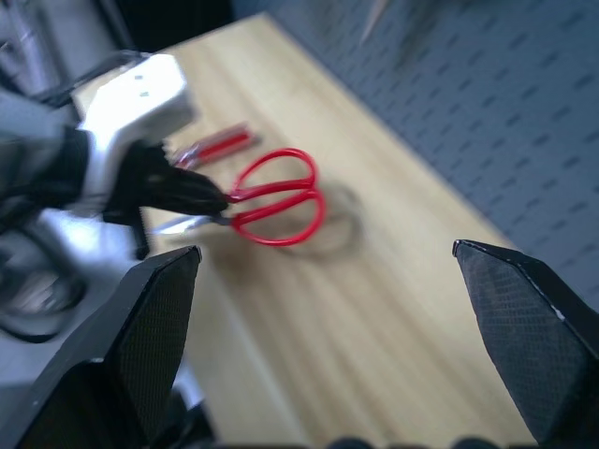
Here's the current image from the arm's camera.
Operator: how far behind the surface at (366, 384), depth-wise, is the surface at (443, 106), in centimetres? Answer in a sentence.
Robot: From the viewpoint, the surface at (443, 106) is farther than the surface at (366, 384) by approximately 4.2 cm.
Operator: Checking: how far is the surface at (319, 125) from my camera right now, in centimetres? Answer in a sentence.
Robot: The surface at (319, 125) is at a depth of 42.1 cm.
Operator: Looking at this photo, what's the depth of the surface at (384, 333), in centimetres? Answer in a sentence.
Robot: Relative to the camera, the surface at (384, 333) sits at a depth of 29.7 cm.
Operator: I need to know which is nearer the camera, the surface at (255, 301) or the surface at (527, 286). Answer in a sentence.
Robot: Of the surface at (255, 301) and the surface at (527, 286), the one in front from the camera's view is the surface at (527, 286).
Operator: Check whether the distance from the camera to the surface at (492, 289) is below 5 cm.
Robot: No
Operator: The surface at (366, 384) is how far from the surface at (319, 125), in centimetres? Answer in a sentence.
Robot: A string stretched from the surface at (319, 125) to the surface at (366, 384) would measure 27.6 cm.
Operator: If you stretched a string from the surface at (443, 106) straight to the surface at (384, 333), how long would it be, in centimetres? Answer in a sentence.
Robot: Going straight from the surface at (443, 106) to the surface at (384, 333) covers 20.1 cm.
